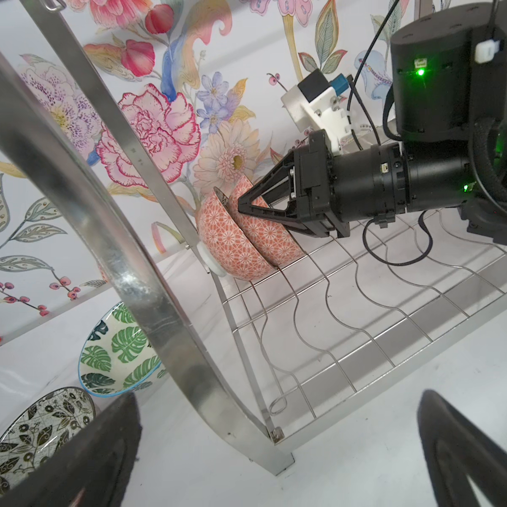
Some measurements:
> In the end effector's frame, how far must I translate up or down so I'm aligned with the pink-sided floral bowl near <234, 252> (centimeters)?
4.6 cm down
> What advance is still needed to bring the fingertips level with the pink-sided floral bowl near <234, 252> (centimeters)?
19.2 cm
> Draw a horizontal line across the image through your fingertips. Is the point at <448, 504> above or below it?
below
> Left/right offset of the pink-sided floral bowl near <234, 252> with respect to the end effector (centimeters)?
4.6 cm left
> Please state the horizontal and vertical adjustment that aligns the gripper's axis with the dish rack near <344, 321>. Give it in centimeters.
7.1 cm right; 12.3 cm down
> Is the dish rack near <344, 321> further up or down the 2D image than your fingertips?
up
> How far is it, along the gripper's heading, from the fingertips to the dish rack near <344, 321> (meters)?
0.184 m
